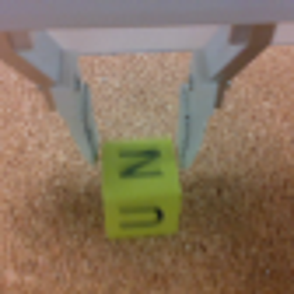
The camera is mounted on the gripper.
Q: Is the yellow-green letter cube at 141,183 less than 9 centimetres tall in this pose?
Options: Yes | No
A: Yes
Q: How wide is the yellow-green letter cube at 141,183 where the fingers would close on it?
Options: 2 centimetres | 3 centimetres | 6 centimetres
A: 3 centimetres
